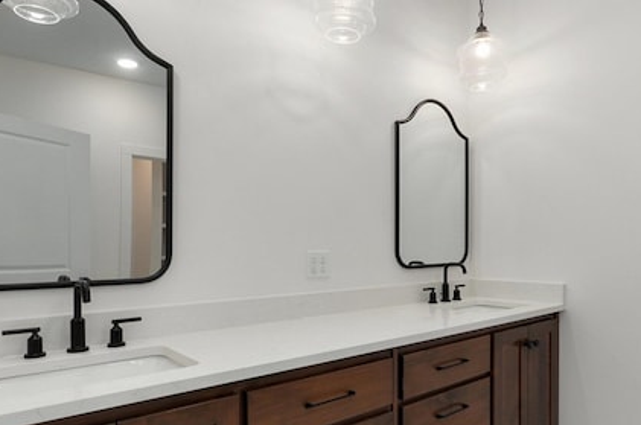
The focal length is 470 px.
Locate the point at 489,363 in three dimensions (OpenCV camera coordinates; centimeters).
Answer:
(71, 63, 187)

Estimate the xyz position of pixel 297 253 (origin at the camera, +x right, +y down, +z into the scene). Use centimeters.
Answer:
(-9, 18, 206)

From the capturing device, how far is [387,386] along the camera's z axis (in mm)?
1510

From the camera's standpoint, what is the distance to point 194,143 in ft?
5.94

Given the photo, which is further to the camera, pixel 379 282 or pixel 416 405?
pixel 379 282

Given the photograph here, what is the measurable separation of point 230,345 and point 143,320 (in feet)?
1.11

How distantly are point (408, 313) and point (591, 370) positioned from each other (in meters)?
0.98

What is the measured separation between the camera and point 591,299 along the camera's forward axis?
2199 millimetres

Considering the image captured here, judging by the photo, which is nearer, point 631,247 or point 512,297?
point 631,247

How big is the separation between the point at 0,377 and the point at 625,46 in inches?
107

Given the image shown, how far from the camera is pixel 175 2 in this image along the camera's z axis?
1818 mm

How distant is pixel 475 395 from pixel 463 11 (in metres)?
2.24

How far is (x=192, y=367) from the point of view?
121cm

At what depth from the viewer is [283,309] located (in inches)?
77.2

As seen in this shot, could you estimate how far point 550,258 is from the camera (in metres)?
2.38

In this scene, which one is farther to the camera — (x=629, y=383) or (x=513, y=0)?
(x=513, y=0)

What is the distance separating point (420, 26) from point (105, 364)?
2257 mm

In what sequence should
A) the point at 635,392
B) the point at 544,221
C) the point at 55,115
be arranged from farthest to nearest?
1. the point at 544,221
2. the point at 635,392
3. the point at 55,115

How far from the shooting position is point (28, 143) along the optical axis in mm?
1497

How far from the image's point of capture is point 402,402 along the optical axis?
155cm

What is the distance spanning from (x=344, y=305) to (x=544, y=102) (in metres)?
1.51

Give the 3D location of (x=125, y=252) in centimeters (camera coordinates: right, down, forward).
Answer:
(-65, 14, 163)

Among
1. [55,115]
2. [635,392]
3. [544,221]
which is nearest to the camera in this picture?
[55,115]
